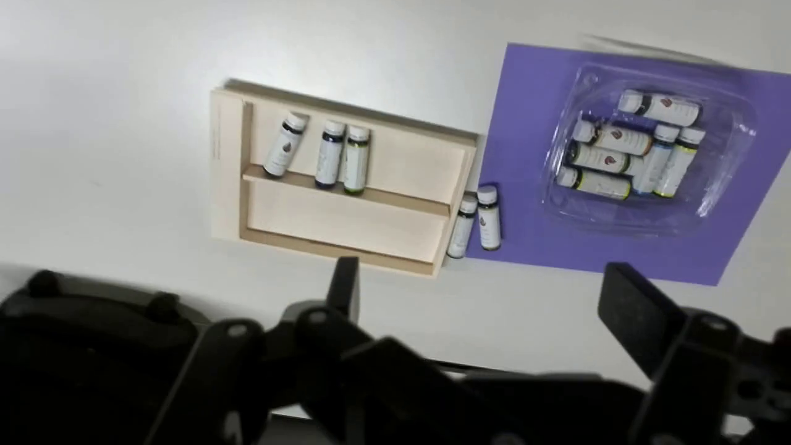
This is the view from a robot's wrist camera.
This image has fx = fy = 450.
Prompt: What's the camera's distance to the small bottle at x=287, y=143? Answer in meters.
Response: Its depth is about 0.501 meters.

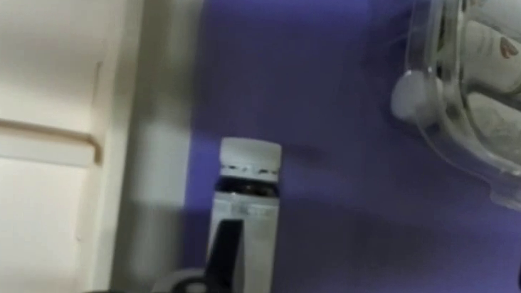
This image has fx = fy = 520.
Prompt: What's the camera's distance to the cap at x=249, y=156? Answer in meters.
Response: Its depth is about 0.185 meters.

